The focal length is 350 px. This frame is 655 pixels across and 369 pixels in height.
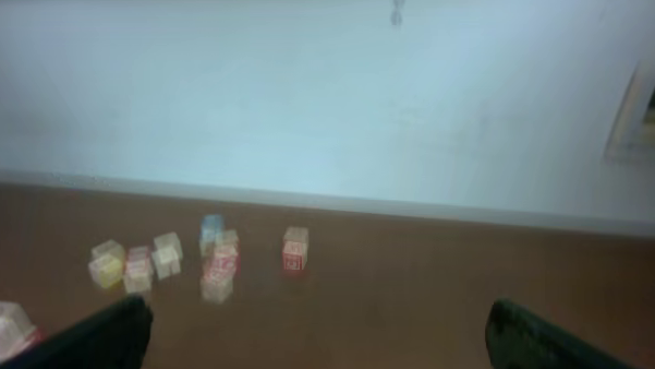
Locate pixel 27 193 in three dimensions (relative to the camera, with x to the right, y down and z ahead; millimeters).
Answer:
(-647, 20, 735)

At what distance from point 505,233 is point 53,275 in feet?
2.36

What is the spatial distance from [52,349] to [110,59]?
2.328ft

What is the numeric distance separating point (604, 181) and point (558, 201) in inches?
2.86

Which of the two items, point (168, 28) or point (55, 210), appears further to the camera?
point (55, 210)

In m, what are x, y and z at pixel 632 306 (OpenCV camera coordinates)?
(0.392, 0.157, 0.464)

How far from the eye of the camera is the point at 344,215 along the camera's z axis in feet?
2.19

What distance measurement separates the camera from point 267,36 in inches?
22.62

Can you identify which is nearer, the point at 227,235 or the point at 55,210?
the point at 227,235

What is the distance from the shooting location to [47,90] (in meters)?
0.67

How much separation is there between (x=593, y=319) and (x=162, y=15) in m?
0.77

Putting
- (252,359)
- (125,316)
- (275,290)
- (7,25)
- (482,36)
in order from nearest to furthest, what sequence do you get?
1. (125,316)
2. (252,359)
3. (275,290)
4. (482,36)
5. (7,25)

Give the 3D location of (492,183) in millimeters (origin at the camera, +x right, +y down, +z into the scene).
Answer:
(287, -1, 624)

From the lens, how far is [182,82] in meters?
0.63

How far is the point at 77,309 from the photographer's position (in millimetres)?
435

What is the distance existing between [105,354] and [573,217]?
2.409 ft

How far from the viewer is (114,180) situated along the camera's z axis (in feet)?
2.41

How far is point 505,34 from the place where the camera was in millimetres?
528

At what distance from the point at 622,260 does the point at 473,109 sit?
32.5 cm

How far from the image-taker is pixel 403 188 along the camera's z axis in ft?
2.13

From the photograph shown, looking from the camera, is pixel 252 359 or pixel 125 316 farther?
pixel 252 359

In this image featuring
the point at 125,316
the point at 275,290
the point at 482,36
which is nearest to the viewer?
the point at 125,316

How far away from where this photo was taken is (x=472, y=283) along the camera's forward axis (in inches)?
19.67
